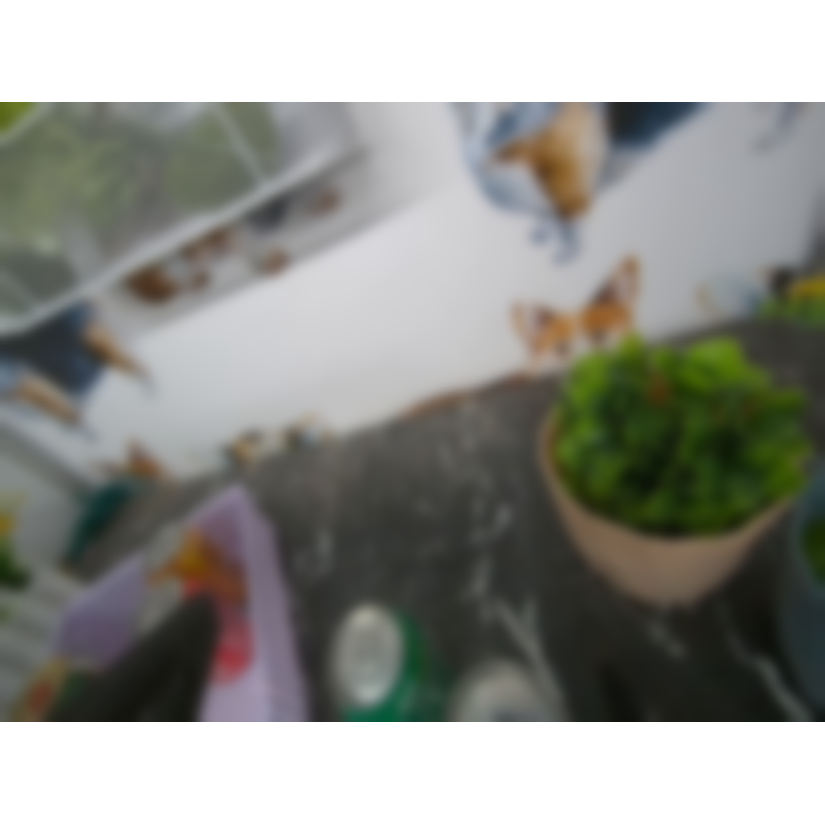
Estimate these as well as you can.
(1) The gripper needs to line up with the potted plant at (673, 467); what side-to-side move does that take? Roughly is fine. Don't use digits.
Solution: Right by sixteen centimetres
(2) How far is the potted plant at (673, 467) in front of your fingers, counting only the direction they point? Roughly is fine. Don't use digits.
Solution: Eleven centimetres
